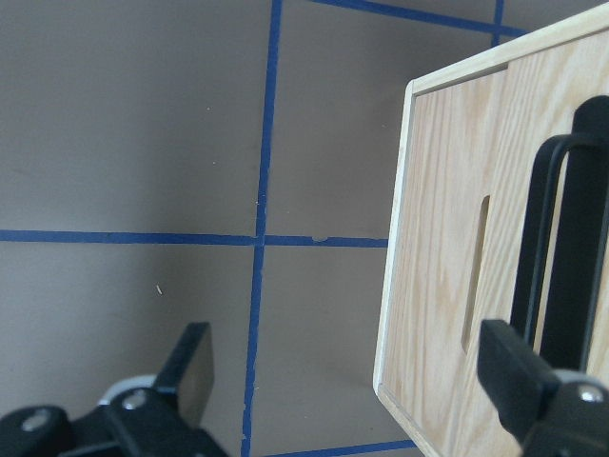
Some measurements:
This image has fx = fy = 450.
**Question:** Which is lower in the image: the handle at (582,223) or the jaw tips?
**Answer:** The jaw tips.

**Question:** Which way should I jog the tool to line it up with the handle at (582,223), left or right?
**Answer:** Right.

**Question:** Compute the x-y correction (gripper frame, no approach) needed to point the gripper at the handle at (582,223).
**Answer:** Right 12.4 centimeters, then up 2.6 centimeters.

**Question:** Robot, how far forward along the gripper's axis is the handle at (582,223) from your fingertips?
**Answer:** 7.6 centimeters.

